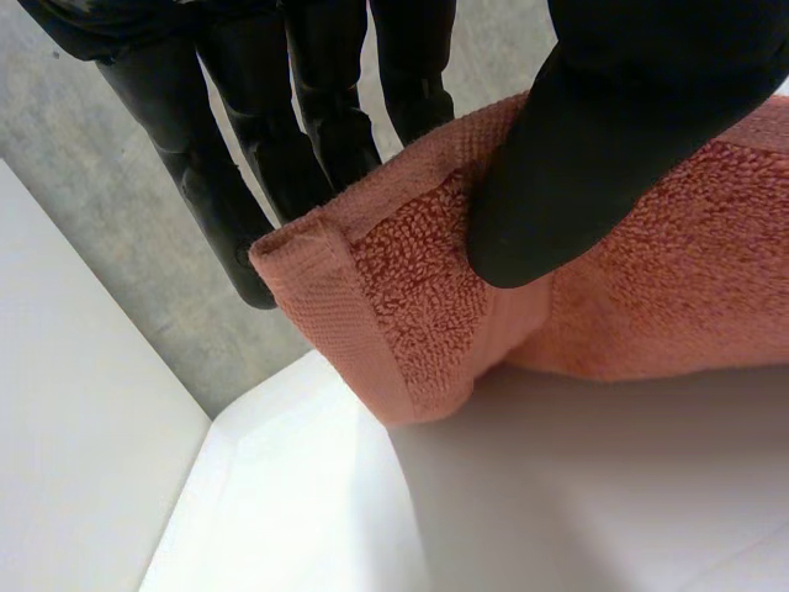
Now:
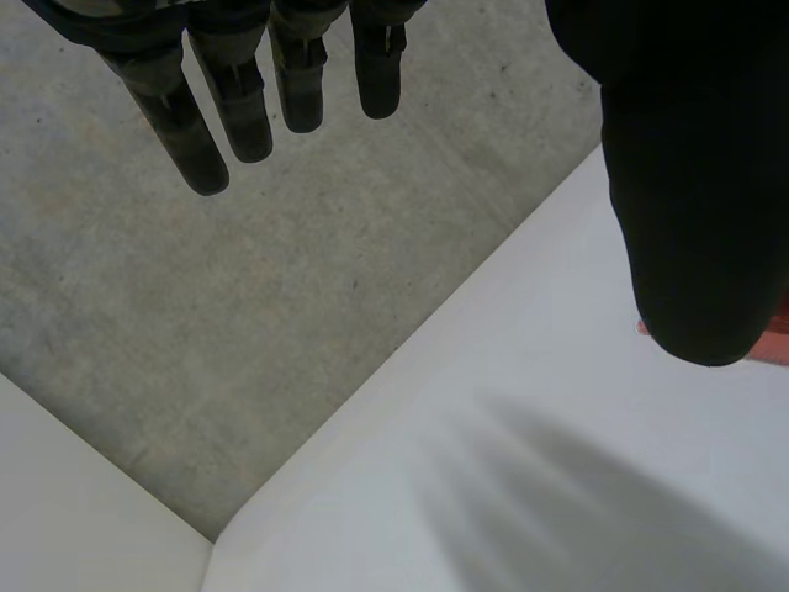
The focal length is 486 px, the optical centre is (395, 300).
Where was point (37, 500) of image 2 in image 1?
[77, 340]
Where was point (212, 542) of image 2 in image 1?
[211, 419]
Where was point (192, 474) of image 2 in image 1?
[204, 355]
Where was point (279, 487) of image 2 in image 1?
[280, 383]
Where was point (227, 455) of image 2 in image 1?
[238, 346]
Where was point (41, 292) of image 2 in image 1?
[101, 160]
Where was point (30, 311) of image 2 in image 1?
[88, 175]
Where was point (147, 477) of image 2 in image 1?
[164, 349]
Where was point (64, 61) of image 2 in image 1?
out of view
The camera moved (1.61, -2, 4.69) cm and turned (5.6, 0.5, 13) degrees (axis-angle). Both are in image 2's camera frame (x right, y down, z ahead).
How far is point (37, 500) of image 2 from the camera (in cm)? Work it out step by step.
In image 1: (77, 340)
Lens distortion: small
Corrected for the turn = (77, 340) rotated by (-5.6, -0.5, -13) degrees = (87, 462)
Shift in x = 87 - 37 = 50 px
Pixels from centre = 87 - 395 = -308 px
Depth = (focal length * move right - pixels from centre * move ahead) / shift = (486 * 1.61 - (-308) * 4.69) / 50 = (782.46 - (-1444.52)) / 50 = 2226.98 / 50 = 44.5 cm
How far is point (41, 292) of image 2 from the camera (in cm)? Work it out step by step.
In image 1: (101, 160)
Lens distortion: small
Corrected for the turn = (101, 160) rotated by (-5.6, -0.5, -13) degrees = (82, 278)
Shift in x = 82 - 41 = 41 px
Pixels from centre = 82 - 395 = -313 px
Depth = (focal length * move right - pixels from centre * move ahead) / shift = (486 * 1.61 - (-313) * 4.69) / 41 = (782.46 - (-1467.97)) / 41 = 2250.43 / 41 = 54.9 cm
